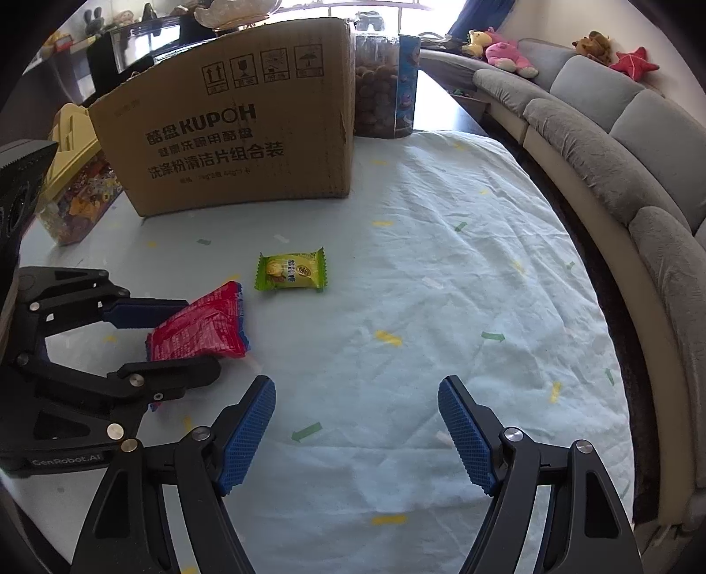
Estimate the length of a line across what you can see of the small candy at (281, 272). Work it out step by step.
Actual size ≈ 4.3 cm
Opposite edges: (256, 275), (325, 268)
Size in pixels = √((325 − 256)² + (275 − 268)²) = 69 px
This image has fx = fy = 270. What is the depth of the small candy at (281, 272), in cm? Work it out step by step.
Depth = focal length × actual size / size in pixels = 270 × 4.3 / 69 = 16.8 cm
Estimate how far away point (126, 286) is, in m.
0.170
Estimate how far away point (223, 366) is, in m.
0.138
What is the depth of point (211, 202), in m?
0.211
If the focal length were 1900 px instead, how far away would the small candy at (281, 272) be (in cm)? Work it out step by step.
Depth = focal length × actual size / size in pixels = 1900 × 4.3 / 69 = 118.4 cm
